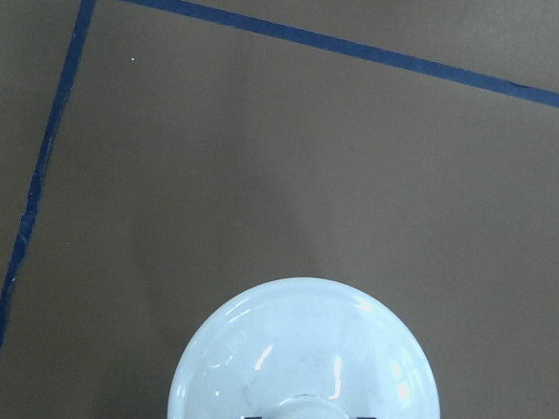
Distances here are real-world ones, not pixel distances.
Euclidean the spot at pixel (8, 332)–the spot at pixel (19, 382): 0.03 meters
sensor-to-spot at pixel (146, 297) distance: 0.30 meters
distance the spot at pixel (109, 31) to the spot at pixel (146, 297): 0.18 meters
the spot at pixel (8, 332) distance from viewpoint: 0.30 meters
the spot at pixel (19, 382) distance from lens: 0.30 meters
